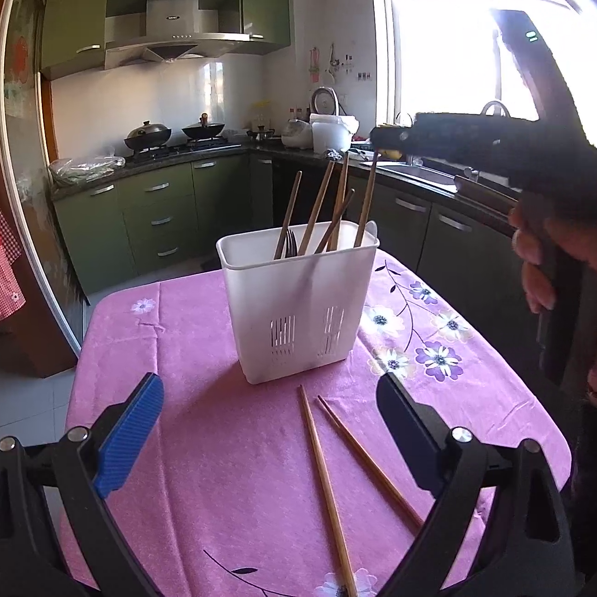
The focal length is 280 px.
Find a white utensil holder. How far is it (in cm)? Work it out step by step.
Position in the image: (297, 298)
Edges: (228, 312), (369, 284)
Span in the image = √((369 − 228)² + (312 − 284)²) = 144 px
True span ≈ 13.8 cm
Distance from the camera = focal length × true span ÷ span in the image = 280 × 13.8 ÷ 144 = 26.8 cm
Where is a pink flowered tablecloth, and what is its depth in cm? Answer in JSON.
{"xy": [198, 440], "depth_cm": 25.6}
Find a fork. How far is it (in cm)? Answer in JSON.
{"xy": [290, 243], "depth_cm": 27.1}
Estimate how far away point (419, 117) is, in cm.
10.3
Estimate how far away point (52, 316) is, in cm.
97.9
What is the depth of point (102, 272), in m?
1.586
